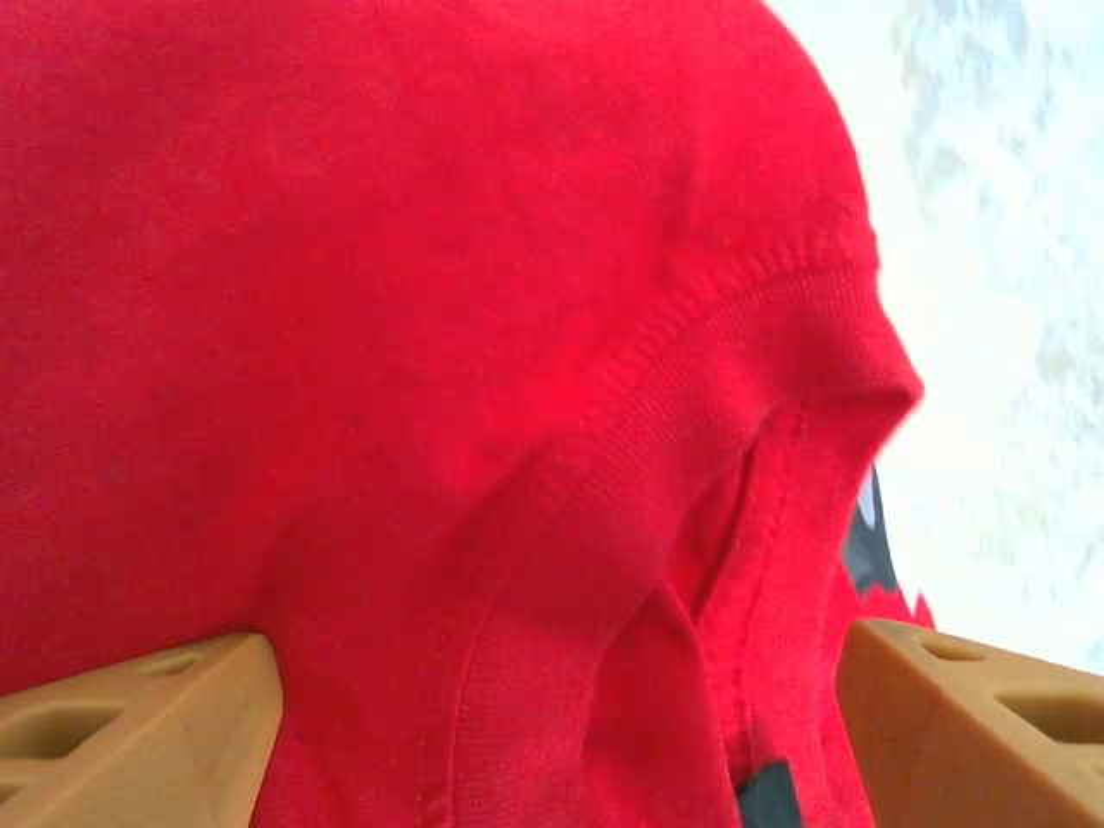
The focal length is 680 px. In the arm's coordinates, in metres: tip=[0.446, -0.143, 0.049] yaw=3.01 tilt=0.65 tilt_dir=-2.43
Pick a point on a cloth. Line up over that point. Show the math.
Cloth: at (273, 337)
Going straight down, the gripper lands at: (550, 654)
Gap right in the picture ≈ -0.036 m
Gap up in the picture ≈ 0.043 m
Picture right, in the arm's axes = (cos(yaw), sin(yaw)) = (cos(3.01), sin(3.01)) = (-0.991, 0.131)
Picture up, in the arm's axes = (-sin(yaw), cos(yaw)) = (-0.131, -0.991)
Move = gap right × picture right + gap up × picture up = -0.036 × (-0.991, 0.131) + 0.043 × (-0.131, -0.991) = (0.030, -0.047) m
Target = tip + move = (0.446, -0.143) + (0.030, -0.047) = (0.476, -0.190) m
Length of the move = √(0.030² + (-0.047)²) = 0.056 m
Already lined up (within 0.02 m)? 0.056 ≥ 0.02, so no
